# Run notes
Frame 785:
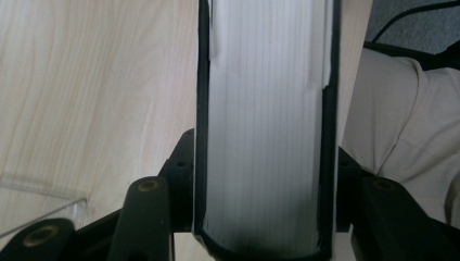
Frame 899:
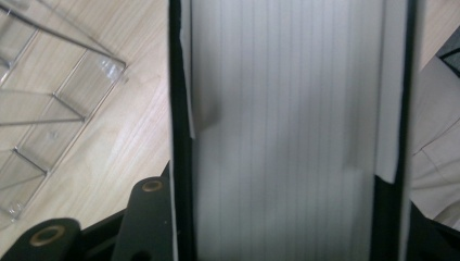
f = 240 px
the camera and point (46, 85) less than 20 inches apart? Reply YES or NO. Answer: YES
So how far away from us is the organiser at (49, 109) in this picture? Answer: about 10.6 inches
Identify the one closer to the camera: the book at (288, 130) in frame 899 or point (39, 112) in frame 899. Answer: the book at (288, 130) in frame 899
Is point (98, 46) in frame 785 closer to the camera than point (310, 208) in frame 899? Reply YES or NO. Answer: NO
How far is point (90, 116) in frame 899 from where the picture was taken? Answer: about 10.7 inches
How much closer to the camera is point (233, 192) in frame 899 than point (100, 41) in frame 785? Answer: 8.3 inches
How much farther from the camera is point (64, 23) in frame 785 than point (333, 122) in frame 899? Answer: 8.3 inches
